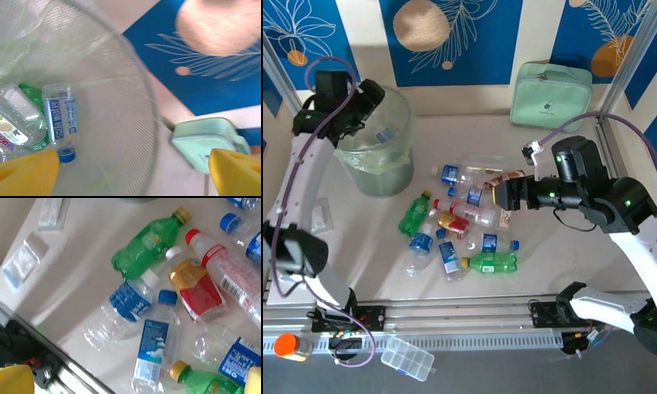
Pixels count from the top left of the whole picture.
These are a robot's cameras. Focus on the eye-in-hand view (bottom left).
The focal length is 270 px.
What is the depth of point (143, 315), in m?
0.454
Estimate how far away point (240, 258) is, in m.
0.391
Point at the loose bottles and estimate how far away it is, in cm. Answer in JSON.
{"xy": [195, 286], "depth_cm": 39.5}
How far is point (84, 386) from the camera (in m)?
0.506
